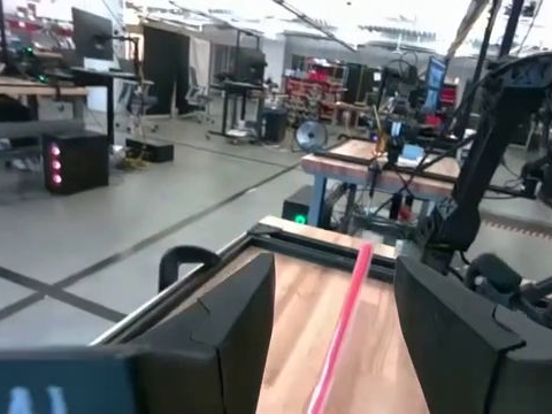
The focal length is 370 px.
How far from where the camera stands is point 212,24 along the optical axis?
535.3 cm

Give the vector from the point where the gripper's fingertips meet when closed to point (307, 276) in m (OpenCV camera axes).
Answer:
(0.043, 0.116, 0.618)

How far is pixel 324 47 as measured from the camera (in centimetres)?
503.3

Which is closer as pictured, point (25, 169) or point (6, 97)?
point (6, 97)

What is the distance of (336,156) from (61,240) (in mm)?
2027

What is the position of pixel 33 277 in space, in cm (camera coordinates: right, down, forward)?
(-139.0, 40.9, 225.8)

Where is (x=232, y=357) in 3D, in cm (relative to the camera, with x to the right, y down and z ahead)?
(-0.7, 2.5, 6.3)

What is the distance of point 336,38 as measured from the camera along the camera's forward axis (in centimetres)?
492.5

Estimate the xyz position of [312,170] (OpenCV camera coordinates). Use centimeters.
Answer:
(19.2, -18.8, 193.7)

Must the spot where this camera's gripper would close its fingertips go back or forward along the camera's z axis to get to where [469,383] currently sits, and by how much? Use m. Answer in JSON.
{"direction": "back", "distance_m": 0.043}

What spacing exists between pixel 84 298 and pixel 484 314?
2366 mm

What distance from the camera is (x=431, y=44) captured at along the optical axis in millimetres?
4593

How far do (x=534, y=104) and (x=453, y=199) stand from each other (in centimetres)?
19.2

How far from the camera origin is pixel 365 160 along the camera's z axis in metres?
1.957

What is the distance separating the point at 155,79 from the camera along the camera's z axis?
5225 millimetres

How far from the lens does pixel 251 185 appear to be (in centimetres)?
448.7

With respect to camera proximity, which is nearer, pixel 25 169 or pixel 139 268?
pixel 139 268

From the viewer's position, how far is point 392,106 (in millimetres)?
1873

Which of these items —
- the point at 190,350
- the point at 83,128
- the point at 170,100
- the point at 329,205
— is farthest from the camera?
the point at 170,100

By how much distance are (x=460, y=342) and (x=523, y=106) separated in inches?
21.70

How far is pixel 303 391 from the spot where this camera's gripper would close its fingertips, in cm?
39.5

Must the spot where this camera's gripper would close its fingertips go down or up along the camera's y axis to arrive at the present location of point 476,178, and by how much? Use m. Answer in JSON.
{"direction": "up", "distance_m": 0.066}

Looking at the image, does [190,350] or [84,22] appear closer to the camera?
[190,350]

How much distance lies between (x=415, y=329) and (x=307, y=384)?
416mm

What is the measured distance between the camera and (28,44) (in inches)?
149.77

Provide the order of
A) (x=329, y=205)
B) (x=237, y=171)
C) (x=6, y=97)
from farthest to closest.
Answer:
(x=237, y=171) → (x=6, y=97) → (x=329, y=205)

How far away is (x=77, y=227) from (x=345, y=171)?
2.187 meters
